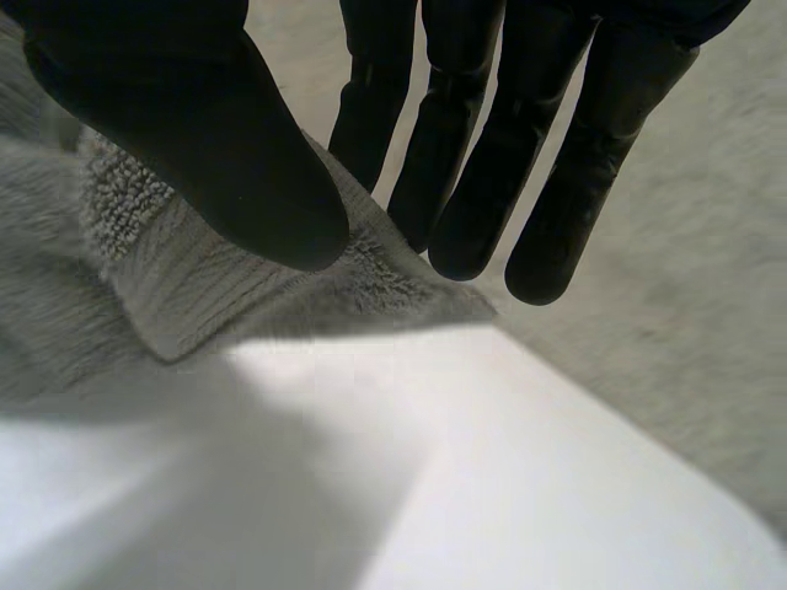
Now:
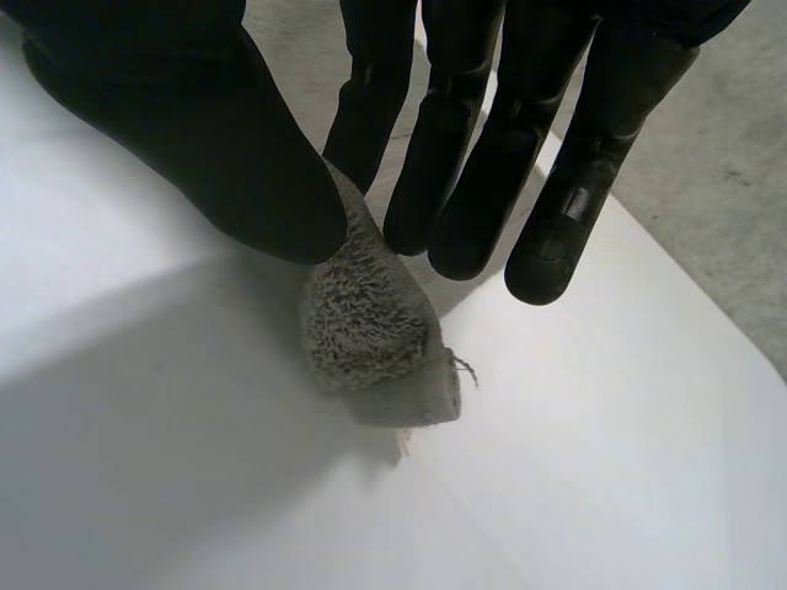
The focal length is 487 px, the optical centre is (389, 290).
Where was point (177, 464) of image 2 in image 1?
out of view
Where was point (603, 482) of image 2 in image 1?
out of view
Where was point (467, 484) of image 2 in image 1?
out of view
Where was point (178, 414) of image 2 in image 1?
out of view
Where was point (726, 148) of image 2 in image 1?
[635, 312]
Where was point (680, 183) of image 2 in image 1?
[606, 347]
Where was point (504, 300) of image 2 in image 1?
[512, 568]
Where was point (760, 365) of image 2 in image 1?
[736, 513]
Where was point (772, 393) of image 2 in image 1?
[761, 547]
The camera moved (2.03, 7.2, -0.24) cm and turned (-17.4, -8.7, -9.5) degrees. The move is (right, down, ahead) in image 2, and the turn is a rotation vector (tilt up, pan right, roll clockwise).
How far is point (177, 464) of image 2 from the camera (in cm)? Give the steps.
Same point in image 1: out of view, so can't triangulate
Estimated depth ~ 13.8 cm
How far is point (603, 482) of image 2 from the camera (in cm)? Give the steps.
Same point in image 1: out of view, so can't triangulate
Estimated depth ~ 24.7 cm
